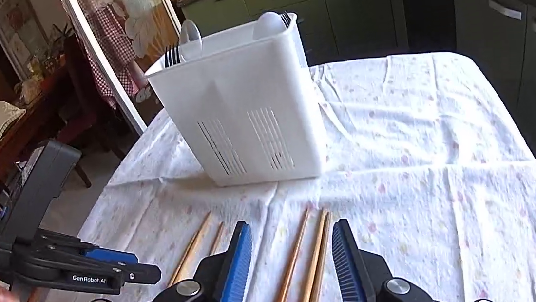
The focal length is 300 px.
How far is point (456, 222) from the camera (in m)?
0.227
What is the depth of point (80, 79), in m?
1.419
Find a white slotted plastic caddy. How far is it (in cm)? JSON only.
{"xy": [252, 110], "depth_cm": 26.3}
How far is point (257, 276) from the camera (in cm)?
25.1
